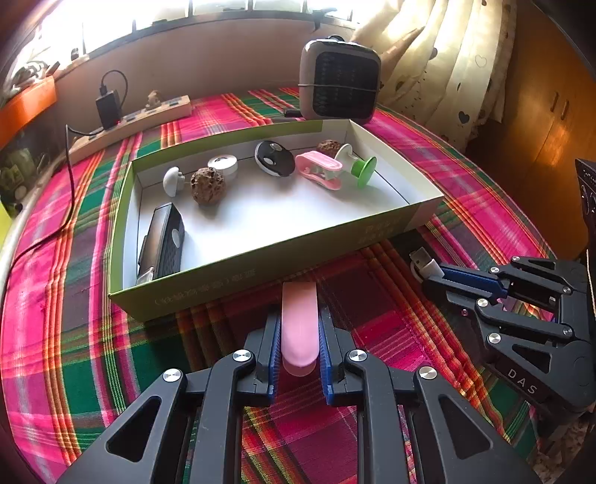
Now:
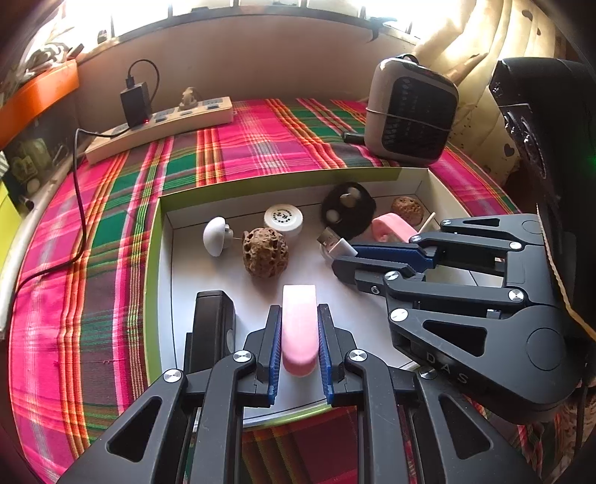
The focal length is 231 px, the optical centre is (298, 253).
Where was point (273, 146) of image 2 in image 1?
[222, 126]
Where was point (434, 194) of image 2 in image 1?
[358, 137]
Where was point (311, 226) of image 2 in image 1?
[248, 169]
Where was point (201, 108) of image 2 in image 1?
[164, 106]
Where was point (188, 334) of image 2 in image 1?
[145, 236]
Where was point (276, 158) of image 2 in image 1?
hidden
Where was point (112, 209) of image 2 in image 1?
[94, 188]
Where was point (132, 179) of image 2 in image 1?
[109, 166]
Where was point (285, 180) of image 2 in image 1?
[223, 138]
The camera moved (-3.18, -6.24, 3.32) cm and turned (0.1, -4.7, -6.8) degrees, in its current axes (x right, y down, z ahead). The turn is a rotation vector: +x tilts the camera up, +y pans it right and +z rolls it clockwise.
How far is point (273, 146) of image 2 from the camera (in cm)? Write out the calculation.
Match in image 1: (222, 126)
Lens distortion: too large to triangulate
Estimated depth ≈ 25.4 cm
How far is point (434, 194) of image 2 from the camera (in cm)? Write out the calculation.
Match in image 1: (358, 137)
Lens distortion: too large to triangulate
Estimated depth ≈ 19.2 cm
